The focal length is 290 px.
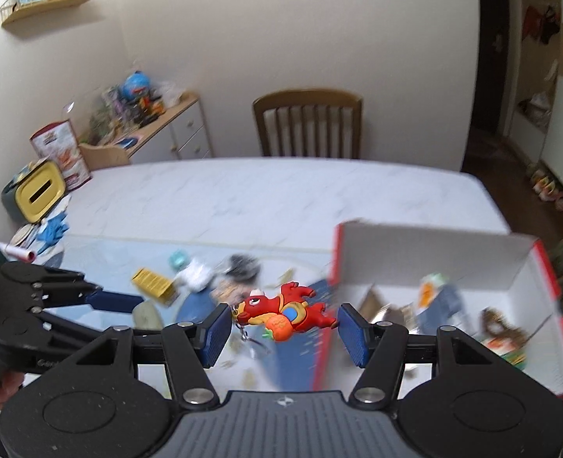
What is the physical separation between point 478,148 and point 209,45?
2411mm

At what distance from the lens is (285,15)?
970mm

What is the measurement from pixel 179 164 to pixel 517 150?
2923 millimetres

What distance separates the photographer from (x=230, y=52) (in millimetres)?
1107

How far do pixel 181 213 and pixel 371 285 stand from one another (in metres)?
0.40

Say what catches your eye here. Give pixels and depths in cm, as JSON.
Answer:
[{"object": "toy keychain", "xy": [287, 312], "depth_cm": 13.7}]

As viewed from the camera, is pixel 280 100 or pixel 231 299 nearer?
pixel 231 299

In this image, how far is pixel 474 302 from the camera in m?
0.34

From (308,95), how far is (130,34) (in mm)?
946

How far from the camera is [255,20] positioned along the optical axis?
1.00m

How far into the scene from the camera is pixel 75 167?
739mm

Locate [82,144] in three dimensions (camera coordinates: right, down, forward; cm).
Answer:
(-67.7, -29.3, 79.9)

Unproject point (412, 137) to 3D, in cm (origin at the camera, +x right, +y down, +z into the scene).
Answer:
(61.1, -43.2, 122.6)

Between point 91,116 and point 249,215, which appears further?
point 91,116

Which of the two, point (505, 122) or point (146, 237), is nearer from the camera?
point (146, 237)

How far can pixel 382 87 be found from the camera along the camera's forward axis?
110.4cm

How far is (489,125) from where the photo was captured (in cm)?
236.5

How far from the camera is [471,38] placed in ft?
2.77
